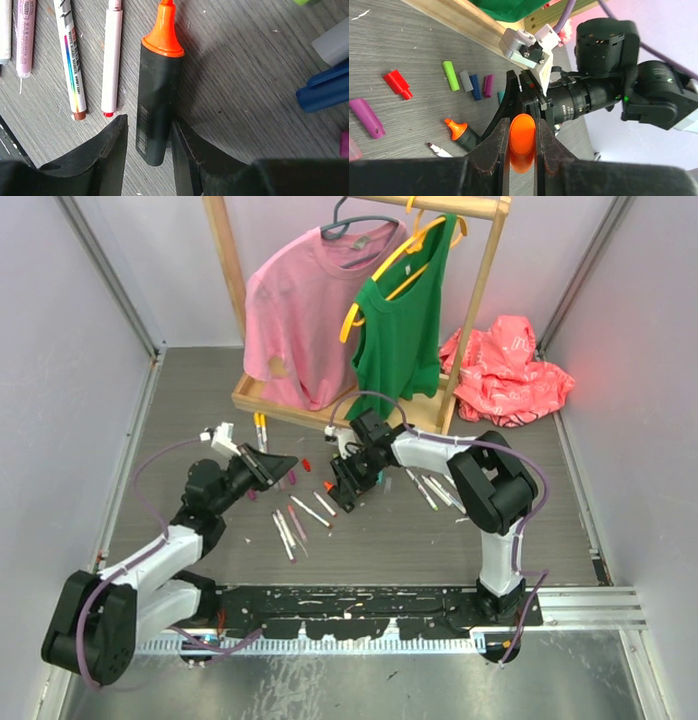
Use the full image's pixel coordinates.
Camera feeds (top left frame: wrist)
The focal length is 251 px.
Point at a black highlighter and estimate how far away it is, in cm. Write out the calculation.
Location: (158, 95)
Opposite edges: (138, 76), (179, 79)
Apparent size = sqrt((179 - 138)**2 + (79 - 76)**2) = 41 px
Real size ~ 2.2 cm
Distance = focal length * real size / apparent size = 251 * 2.2 / 41 = 13.5 cm
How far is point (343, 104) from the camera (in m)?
0.10
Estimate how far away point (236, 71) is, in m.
0.12
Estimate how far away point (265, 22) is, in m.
0.11
